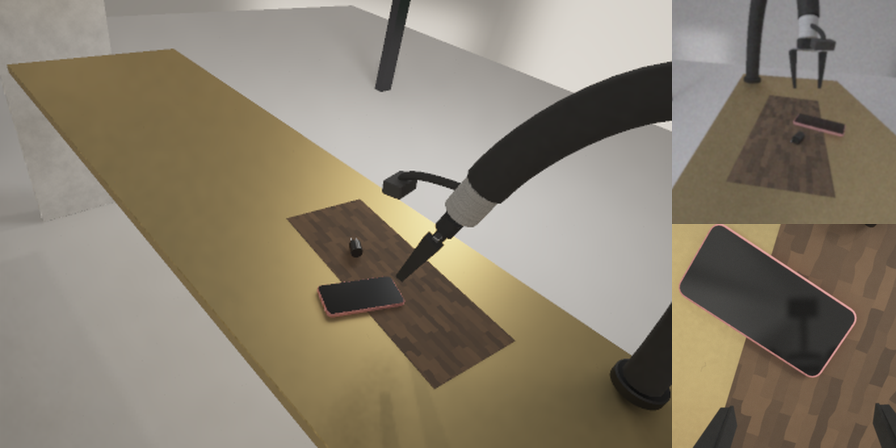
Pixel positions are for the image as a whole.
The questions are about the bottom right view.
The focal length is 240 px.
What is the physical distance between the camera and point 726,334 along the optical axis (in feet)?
0.77

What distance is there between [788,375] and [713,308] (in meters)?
0.10

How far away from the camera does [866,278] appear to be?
0.22 metres

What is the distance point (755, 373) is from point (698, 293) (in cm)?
9.3

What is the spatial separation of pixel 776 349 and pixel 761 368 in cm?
2.7

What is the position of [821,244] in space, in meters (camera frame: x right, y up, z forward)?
(0.035, 0.084, 0.218)

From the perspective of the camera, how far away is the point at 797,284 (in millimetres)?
216

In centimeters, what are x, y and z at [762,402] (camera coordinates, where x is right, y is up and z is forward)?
(-2.1, -6.6, 24.0)

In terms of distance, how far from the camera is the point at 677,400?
24.7cm

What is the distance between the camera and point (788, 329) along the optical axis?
221 millimetres

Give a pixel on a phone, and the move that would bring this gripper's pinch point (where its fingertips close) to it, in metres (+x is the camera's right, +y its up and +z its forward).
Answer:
[766,301], offset (-0.027, 0.076, 0.087)

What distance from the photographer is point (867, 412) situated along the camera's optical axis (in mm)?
232

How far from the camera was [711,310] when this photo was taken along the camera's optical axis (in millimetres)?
225

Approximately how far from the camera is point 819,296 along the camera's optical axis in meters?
0.21
